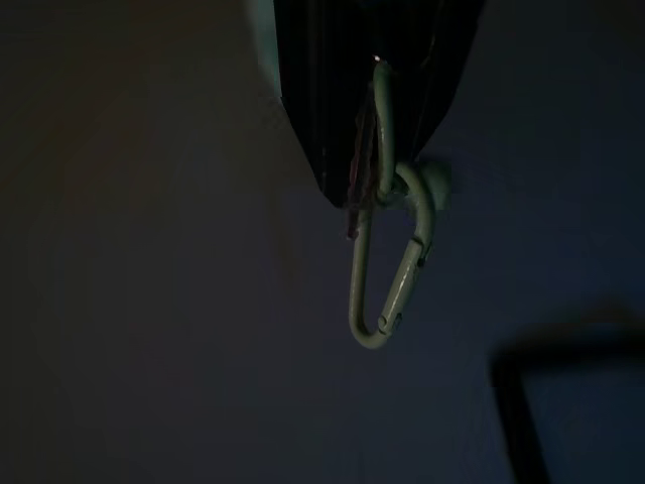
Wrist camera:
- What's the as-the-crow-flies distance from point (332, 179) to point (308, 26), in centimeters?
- Approximately 2.9 cm.
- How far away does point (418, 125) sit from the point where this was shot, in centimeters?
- Its depth is about 7.5 cm.
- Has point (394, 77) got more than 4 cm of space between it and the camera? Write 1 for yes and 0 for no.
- 1
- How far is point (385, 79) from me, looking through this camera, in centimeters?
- Around 6.7 cm.
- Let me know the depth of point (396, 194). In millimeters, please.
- The camera is 81 mm from point (396, 194).
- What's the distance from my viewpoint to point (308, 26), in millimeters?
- It's 62 mm away.
